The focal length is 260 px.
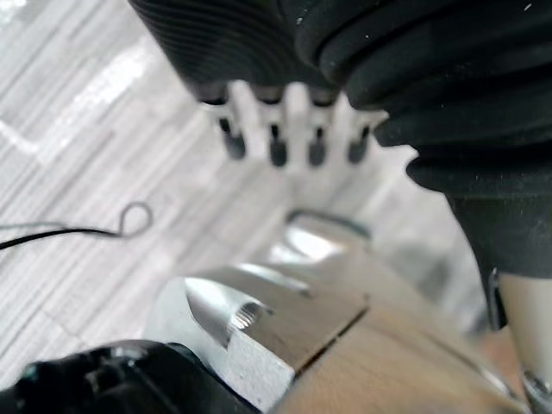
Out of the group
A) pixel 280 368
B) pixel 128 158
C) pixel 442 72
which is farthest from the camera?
pixel 128 158

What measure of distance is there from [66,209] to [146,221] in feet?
0.522

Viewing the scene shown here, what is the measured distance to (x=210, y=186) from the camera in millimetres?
526

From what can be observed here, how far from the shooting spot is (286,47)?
0.068 meters

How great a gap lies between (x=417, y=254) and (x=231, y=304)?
52.3 cm

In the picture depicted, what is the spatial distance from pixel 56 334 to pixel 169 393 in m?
0.668

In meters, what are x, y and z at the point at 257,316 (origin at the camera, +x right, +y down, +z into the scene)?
(-0.014, 0.054, 0.139)

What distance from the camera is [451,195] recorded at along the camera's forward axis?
0.057 metres

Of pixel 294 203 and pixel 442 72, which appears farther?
pixel 294 203

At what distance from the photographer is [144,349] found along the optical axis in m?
0.082

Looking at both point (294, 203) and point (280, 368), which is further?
point (294, 203)

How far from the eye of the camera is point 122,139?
51.9 centimetres

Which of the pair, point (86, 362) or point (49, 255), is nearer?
point (86, 362)

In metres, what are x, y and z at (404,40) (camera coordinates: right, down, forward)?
(0.020, -0.030, 0.045)

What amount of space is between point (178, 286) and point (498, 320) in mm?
131

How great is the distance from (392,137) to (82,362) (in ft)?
0.323

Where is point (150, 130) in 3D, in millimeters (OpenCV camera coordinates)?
(-264, -165, 518)

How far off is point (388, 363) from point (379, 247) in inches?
16.91

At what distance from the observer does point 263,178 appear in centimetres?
52.5

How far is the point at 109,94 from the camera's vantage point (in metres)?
0.516

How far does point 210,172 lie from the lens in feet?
1.719

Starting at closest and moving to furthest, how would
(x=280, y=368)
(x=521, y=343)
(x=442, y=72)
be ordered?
(x=442, y=72), (x=521, y=343), (x=280, y=368)

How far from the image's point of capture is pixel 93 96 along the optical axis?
517 mm
